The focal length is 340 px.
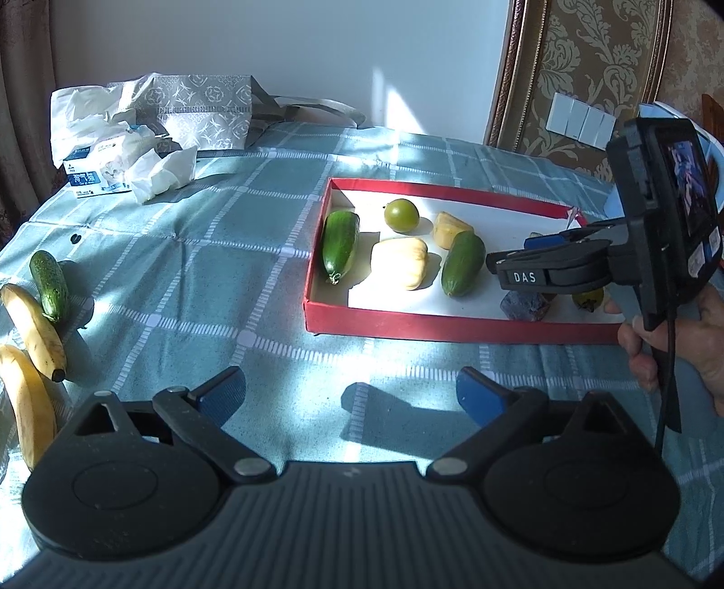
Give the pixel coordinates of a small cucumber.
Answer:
(49, 286)

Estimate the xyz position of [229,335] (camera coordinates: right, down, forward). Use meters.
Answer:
(-0.090, 0.036, 0.237)

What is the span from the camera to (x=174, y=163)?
36.0 cm

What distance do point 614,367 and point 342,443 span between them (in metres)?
0.253

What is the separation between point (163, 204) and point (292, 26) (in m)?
0.514

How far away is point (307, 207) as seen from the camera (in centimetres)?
37.0

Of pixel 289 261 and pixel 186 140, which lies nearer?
pixel 289 261

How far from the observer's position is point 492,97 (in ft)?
2.004

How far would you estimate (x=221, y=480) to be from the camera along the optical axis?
58 mm

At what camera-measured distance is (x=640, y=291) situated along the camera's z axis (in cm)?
14.2

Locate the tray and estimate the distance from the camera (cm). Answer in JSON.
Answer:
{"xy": [452, 322], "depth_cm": 22.8}

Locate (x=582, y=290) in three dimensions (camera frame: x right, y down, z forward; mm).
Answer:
(131, 2, 159)

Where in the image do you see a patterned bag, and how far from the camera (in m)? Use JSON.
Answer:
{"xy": [204, 109], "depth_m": 0.435}

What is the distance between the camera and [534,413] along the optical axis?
76mm

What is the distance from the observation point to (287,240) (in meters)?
0.325

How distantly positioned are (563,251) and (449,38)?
24.33 inches

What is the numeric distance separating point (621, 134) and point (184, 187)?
890mm

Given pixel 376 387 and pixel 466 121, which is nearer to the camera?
pixel 376 387

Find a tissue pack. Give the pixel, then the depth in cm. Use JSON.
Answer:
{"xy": [104, 172], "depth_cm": 35.9}

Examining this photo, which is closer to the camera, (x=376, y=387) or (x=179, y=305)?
(x=376, y=387)

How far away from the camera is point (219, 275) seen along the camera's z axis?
28.5 centimetres
